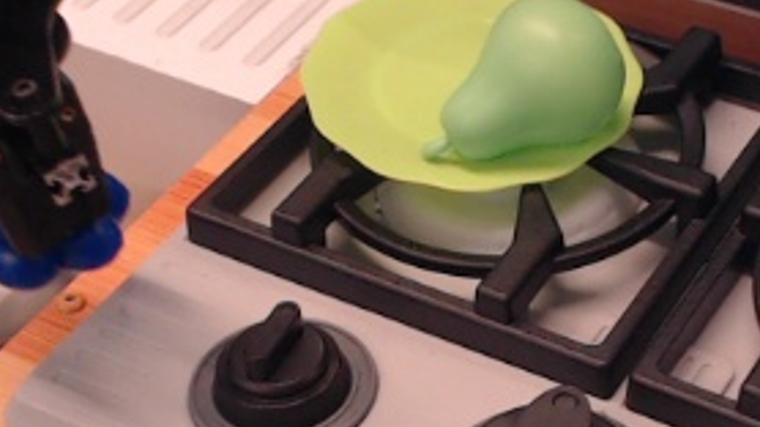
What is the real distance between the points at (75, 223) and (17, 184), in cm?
3.4
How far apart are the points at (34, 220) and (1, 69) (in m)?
0.045
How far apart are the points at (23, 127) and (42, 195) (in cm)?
5.1
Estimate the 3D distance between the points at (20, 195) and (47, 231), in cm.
2.7
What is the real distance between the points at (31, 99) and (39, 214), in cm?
5.5
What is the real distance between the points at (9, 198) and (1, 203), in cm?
0.5
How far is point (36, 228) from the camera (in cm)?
41.1
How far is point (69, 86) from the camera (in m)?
0.391
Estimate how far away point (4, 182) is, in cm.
39.1
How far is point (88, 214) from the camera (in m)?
0.429
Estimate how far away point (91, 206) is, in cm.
42.8
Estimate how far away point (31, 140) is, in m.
0.386
